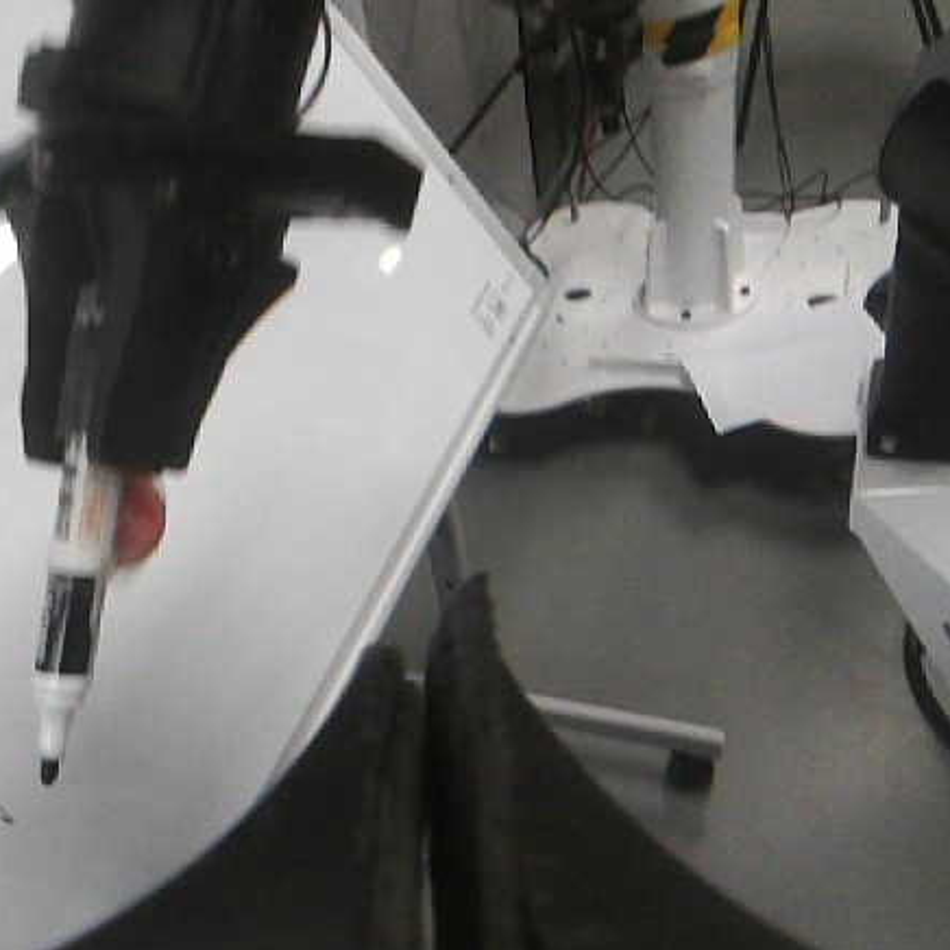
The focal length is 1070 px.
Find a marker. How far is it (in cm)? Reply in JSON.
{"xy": [90, 489], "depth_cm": 26.9}
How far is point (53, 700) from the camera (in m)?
0.273
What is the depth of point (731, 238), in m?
2.054
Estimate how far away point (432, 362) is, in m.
0.667
